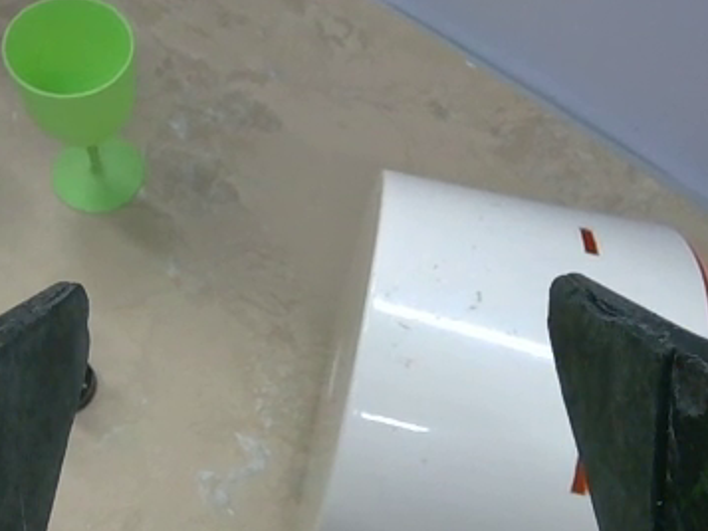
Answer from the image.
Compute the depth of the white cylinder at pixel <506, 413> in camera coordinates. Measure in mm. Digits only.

350

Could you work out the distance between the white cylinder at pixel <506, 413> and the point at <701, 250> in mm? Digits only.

440

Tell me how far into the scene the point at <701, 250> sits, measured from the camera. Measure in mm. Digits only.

708

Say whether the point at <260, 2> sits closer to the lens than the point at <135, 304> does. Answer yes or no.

no

